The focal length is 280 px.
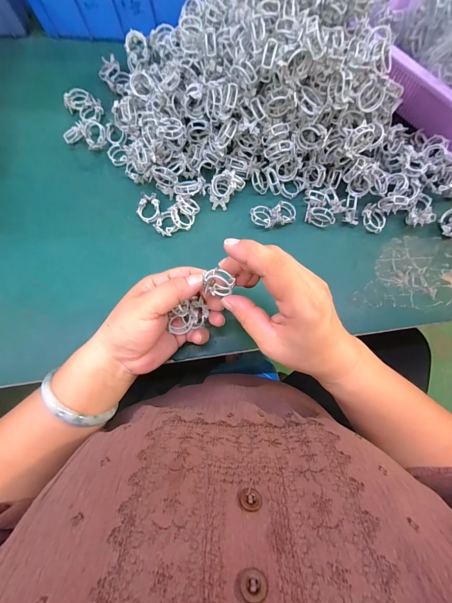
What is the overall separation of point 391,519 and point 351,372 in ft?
0.30

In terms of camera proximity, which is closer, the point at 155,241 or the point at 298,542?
the point at 298,542

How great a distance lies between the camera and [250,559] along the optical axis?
0.460ft

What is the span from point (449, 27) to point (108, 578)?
521 millimetres

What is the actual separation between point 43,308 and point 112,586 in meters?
0.27

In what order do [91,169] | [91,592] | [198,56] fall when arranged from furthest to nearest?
[91,169]
[198,56]
[91,592]

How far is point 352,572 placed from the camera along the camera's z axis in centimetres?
13.6

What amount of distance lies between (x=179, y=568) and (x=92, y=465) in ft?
0.27

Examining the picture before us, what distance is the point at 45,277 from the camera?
1.066 feet

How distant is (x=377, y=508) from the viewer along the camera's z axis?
15.9cm

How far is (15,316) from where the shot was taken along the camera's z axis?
314 millimetres

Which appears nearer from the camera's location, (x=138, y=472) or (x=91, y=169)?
(x=138, y=472)

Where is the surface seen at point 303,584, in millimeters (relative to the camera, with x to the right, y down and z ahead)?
(37, 133, 132)

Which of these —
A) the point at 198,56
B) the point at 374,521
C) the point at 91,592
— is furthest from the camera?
the point at 198,56

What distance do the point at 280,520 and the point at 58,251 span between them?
0.34 metres

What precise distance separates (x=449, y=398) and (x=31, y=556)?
126.5 cm

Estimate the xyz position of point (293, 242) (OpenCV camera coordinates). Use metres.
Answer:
(0.080, -0.070, 0.328)

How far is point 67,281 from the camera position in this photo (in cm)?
32.2

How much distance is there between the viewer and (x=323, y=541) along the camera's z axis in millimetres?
146

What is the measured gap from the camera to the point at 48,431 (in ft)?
0.75

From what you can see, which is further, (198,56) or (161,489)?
(198,56)

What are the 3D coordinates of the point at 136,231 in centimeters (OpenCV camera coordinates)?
(-10.5, -8.2, 33.0)

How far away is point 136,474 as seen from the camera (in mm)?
171
